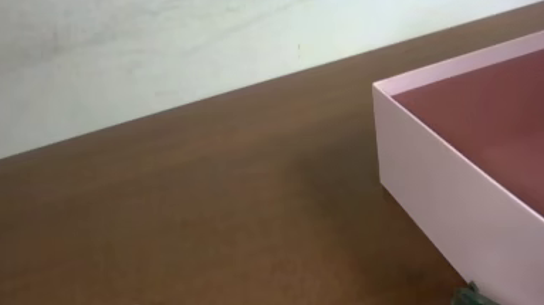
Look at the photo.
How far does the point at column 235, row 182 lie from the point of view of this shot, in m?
0.445 meters
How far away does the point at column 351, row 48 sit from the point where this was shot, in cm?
64.1 centimeters
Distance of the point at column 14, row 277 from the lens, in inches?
15.3 inches
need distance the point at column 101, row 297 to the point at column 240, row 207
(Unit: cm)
13.8 centimeters
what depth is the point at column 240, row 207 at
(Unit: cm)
41.1 centimeters
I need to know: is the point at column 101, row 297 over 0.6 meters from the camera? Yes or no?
no
